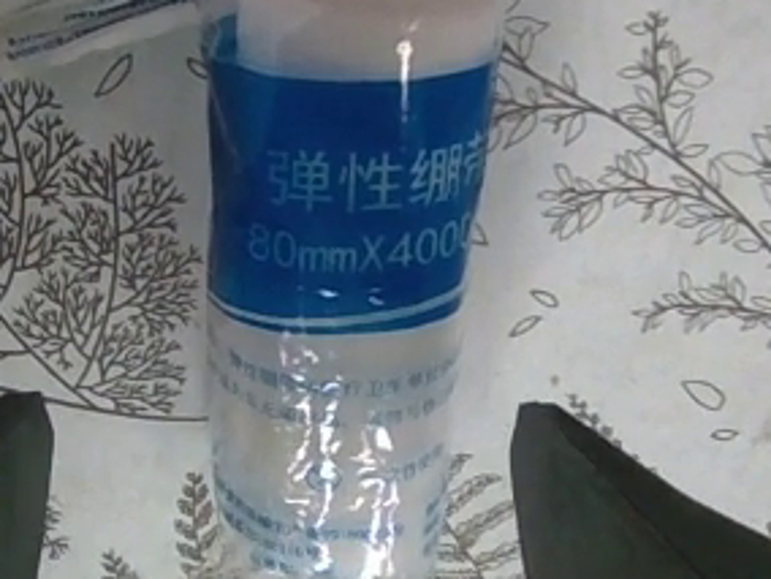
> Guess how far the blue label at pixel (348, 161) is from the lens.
Approximately 13.3 cm.
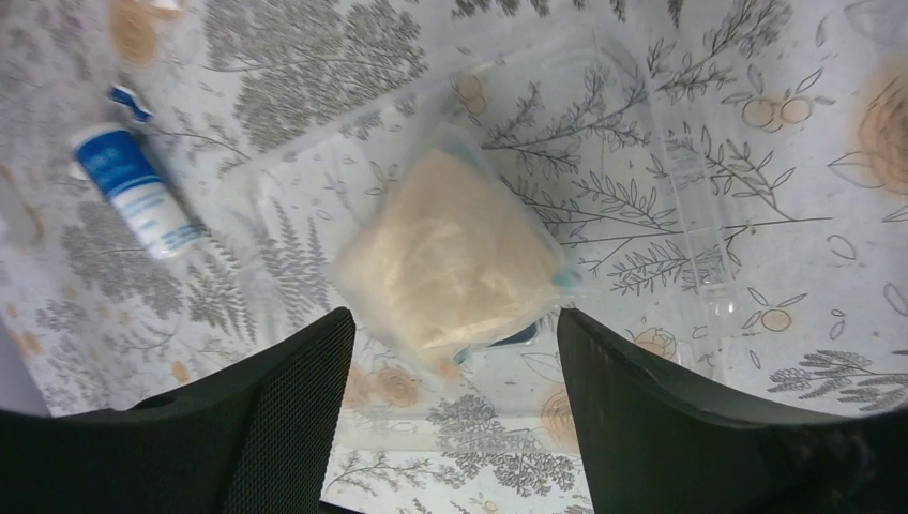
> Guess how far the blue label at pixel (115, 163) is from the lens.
Approximately 26.4 cm.
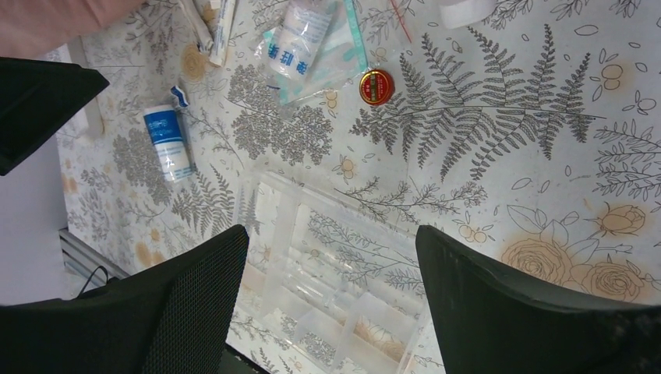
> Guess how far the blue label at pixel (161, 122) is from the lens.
Approximately 36.1 cm.
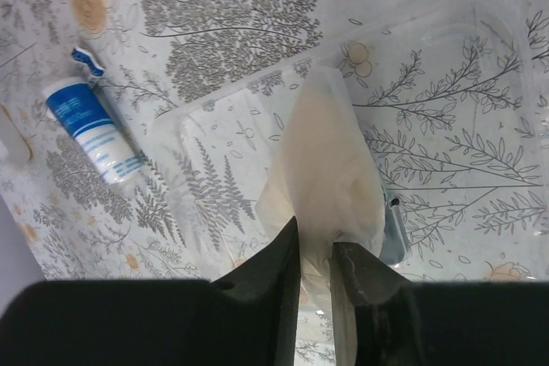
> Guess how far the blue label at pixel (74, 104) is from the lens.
Approximately 24.4 cm.
